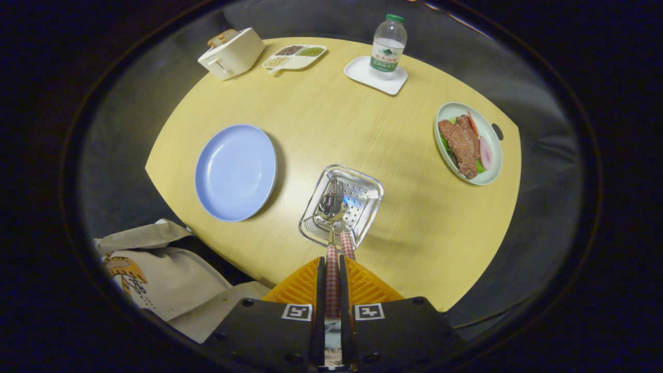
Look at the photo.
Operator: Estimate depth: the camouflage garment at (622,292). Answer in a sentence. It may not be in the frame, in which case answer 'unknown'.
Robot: unknown
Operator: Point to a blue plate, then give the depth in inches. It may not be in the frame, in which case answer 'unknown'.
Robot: (235,172), 12.2 inches
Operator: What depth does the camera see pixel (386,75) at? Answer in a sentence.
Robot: From the look of it, pixel (386,75) is 11.1 inches from the camera.
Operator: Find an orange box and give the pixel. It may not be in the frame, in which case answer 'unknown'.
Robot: unknown
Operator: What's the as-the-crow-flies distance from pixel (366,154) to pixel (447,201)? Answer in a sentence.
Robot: Measured point to point, pixel (366,154) and pixel (447,201) are 7.8 inches apart.
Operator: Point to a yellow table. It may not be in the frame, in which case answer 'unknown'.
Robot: (321,124)
